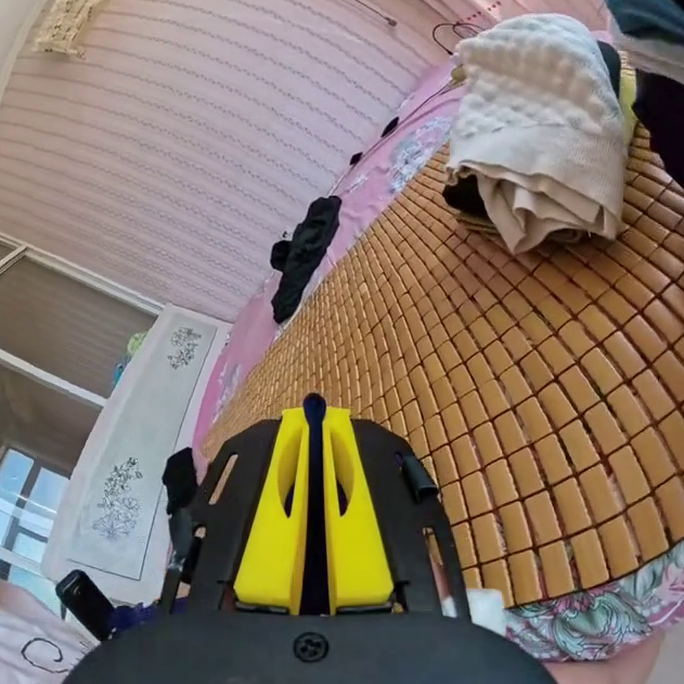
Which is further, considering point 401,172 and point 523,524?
point 401,172

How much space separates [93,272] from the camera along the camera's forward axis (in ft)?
5.239

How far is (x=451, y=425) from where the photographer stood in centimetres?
26.4

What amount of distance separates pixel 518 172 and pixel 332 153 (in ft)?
4.704

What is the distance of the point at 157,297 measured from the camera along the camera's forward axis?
1.800 metres

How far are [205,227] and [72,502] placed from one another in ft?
4.979

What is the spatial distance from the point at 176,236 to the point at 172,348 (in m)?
0.654

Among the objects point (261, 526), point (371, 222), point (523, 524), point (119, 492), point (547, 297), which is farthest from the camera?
point (119, 492)

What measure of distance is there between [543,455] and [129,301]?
220.3 cm

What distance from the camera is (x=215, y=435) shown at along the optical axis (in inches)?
39.92

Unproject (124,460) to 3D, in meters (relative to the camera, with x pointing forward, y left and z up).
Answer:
(1.017, 0.929, -0.466)

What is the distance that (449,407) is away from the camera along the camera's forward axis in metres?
0.278

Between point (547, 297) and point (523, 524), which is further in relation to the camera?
point (547, 297)

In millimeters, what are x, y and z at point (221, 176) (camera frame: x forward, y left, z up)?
(1427, 591, 892)

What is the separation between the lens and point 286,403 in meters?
0.607

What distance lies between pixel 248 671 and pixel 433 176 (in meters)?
0.712

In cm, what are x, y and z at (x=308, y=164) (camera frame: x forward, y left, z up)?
(144.0, 14.6, 90.8)

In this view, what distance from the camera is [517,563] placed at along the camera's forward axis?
0.151 meters

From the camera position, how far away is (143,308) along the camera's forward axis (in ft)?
5.786

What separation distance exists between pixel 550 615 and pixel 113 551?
1.309m

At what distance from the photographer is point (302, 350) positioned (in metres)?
0.682

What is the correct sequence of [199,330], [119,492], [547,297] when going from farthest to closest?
[199,330] → [119,492] → [547,297]

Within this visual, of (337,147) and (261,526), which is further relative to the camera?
(337,147)
